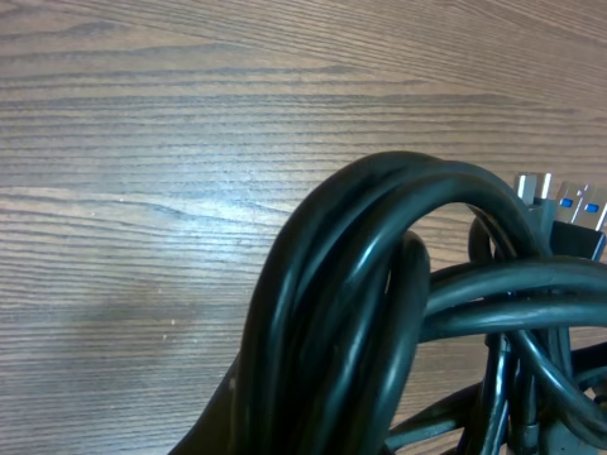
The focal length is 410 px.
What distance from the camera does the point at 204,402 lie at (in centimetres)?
27.4

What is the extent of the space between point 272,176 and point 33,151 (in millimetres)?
157

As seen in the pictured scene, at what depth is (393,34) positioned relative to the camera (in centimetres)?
36.3

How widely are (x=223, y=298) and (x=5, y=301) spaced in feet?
0.428

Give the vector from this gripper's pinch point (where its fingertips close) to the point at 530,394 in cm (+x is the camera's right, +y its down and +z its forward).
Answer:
(5.3, 0.3, -0.4)

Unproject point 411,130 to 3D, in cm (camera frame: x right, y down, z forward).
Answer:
(9.3, -8.4, 35.8)

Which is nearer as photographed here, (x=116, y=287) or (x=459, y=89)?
(x=116, y=287)

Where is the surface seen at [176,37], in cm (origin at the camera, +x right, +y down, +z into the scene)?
(-9.2, -13.8, 29.4)

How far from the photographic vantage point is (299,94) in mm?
323

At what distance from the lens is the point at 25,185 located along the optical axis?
0.250m

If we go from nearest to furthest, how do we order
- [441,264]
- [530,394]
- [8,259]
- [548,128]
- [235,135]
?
[530,394] → [8,259] → [235,135] → [441,264] → [548,128]

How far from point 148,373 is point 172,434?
0.141 feet

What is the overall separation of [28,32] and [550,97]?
1.518 ft

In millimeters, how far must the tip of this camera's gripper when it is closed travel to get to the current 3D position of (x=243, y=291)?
200

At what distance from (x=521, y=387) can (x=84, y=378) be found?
9.86 inches

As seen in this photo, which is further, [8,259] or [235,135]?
[235,135]

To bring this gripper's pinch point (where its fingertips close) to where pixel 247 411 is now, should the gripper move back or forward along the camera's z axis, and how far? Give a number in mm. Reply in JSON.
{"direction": "back", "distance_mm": 32}

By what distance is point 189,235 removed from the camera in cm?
28.2

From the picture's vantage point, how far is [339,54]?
341mm

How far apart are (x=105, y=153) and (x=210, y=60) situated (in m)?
0.103

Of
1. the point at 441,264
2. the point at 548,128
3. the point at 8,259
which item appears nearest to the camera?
the point at 8,259

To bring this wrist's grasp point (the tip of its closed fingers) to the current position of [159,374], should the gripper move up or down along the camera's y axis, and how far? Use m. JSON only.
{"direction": "down", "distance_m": 0.062}

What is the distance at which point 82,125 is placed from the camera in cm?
26.5

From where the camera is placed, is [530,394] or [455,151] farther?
[455,151]

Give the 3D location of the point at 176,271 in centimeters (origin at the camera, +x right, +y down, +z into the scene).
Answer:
(-8.6, 3.0, 27.6)

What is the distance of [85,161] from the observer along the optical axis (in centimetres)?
26.4

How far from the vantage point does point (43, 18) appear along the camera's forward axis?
264 millimetres
